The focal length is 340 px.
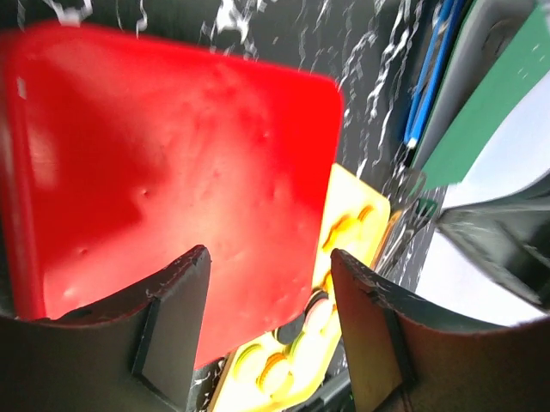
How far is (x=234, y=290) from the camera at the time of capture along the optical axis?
0.206 meters

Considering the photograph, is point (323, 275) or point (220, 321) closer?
point (220, 321)

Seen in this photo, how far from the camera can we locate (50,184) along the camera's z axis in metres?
0.120

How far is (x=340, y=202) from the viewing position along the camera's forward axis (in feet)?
1.296

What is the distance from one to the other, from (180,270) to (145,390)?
0.039 metres

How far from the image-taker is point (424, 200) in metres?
0.566

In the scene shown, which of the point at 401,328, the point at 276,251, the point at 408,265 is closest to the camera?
the point at 401,328

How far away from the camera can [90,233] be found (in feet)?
0.444

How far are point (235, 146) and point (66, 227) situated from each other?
8.5 cm

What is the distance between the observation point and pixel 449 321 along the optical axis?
0.228 feet

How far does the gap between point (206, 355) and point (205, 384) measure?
14.5cm

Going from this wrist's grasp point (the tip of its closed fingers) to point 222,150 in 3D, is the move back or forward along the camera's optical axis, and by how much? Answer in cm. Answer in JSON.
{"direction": "forward", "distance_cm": 1.9}

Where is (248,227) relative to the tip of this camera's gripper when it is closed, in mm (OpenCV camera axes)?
(-14, -8, 50)

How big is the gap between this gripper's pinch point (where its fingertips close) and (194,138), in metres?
0.064

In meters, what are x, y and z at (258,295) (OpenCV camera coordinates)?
(-0.012, 0.058, 0.225)

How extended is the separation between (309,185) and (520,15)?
388 millimetres

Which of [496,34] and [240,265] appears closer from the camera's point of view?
[240,265]

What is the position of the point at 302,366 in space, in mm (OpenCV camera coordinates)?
(36, 216, 456)

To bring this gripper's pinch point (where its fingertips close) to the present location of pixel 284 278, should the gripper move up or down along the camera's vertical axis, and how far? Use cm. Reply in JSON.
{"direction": "down", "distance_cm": 3.1}

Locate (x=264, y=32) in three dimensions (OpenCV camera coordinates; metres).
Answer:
(-0.009, -0.132, 0.249)

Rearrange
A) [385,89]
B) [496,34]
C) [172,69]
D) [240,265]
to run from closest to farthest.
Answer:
[172,69] → [240,265] → [385,89] → [496,34]

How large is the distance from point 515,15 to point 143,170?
19.31 inches

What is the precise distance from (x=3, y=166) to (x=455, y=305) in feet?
2.799

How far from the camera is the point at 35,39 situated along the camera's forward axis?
0.350ft

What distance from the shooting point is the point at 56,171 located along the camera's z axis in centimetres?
12.0

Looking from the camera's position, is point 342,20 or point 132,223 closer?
point 132,223

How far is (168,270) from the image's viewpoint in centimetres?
10.8
